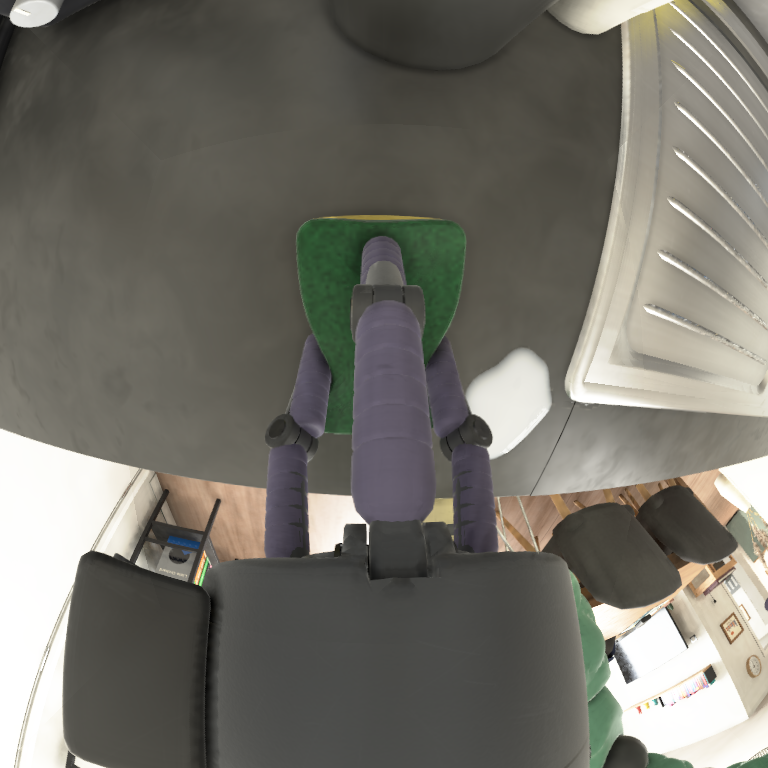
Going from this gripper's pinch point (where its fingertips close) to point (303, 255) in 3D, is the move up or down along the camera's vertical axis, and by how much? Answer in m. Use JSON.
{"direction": "up", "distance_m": 0.027}

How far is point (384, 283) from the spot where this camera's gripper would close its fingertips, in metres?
0.051

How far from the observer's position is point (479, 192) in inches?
6.03

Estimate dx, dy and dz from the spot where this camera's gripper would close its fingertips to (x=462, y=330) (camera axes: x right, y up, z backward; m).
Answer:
(0.048, 0.012, -0.061)

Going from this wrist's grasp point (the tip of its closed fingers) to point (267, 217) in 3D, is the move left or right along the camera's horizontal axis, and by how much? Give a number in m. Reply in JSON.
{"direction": "left", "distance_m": 0.059}

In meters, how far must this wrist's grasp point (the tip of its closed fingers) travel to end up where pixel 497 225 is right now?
0.100

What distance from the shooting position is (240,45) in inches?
3.89

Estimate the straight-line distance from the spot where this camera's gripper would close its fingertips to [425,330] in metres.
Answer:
0.018

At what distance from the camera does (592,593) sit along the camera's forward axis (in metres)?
0.789

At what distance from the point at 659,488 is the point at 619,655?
298.5cm

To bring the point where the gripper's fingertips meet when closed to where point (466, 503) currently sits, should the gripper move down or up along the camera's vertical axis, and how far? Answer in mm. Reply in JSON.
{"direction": "down", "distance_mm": 57}

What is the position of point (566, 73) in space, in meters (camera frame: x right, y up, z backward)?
(0.111, 0.188, -0.114)

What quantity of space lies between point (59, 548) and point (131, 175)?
118.3 cm

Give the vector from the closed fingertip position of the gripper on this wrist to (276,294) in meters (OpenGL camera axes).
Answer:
(-0.057, 0.029, -0.042)

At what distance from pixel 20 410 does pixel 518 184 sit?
457 millimetres

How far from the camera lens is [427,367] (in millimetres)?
136

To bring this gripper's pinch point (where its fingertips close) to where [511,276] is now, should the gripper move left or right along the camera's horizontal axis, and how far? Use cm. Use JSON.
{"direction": "right", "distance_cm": 7.6}

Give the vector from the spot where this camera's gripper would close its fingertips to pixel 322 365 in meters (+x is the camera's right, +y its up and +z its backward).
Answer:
(-0.023, -0.013, 0.000)

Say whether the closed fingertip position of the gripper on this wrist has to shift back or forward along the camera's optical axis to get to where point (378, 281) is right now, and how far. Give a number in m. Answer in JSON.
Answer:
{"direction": "back", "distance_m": 0.049}

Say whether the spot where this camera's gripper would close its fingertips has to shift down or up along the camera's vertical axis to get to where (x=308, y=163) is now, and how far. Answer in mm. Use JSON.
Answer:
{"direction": "up", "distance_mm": 93}
